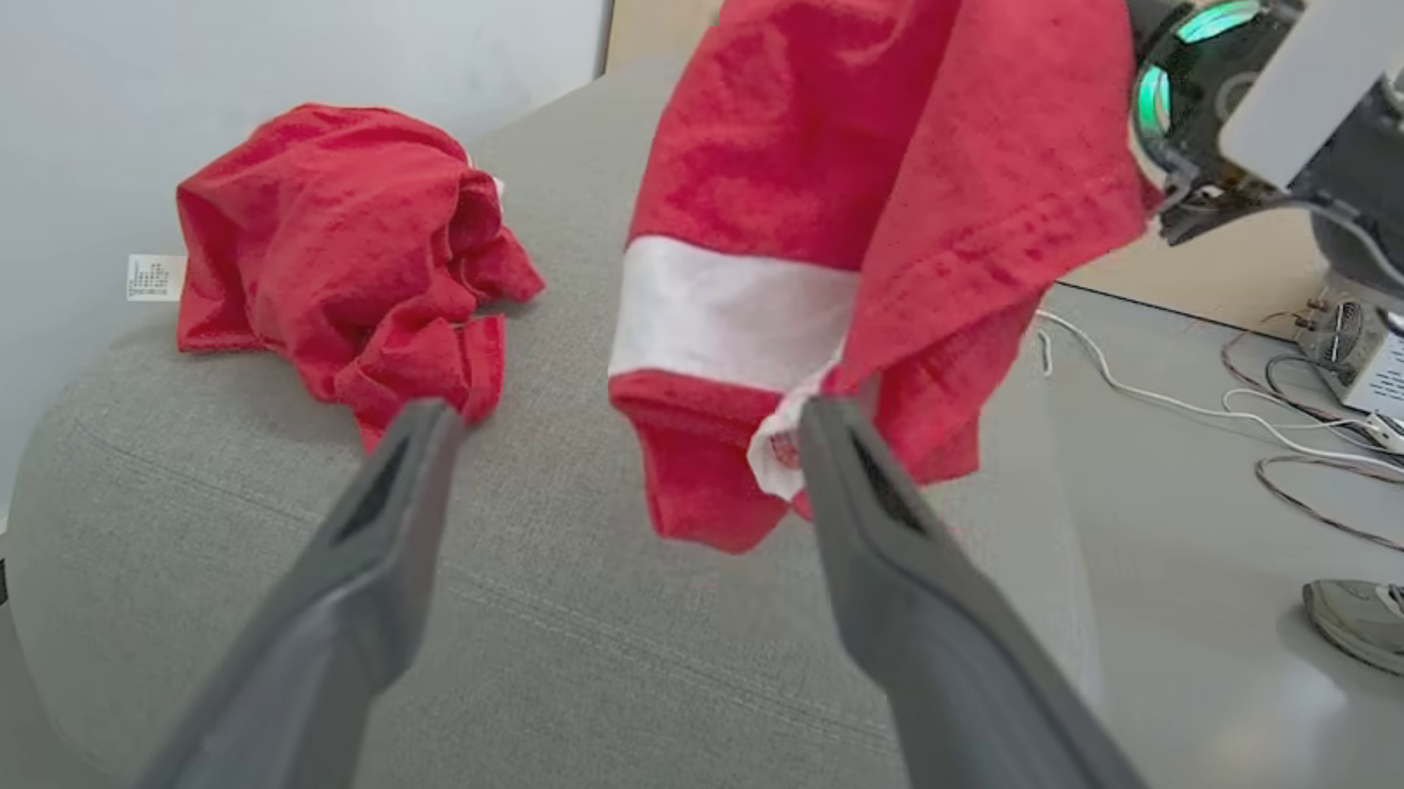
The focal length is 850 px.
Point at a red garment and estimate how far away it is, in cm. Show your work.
Position in the image: (349, 242)
Opposite edges: (191, 177), (504, 341)
Apparent size = sqrt((504 - 191)**2 + (341 - 177)**2) = 353 px
True size ~ 17.6 cm
Depth = focal length * true size / apparent size = 850 * 17.6 / 353 = 42.4 cm
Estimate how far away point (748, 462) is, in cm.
23.1
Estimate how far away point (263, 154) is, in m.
0.422
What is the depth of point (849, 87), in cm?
22.5
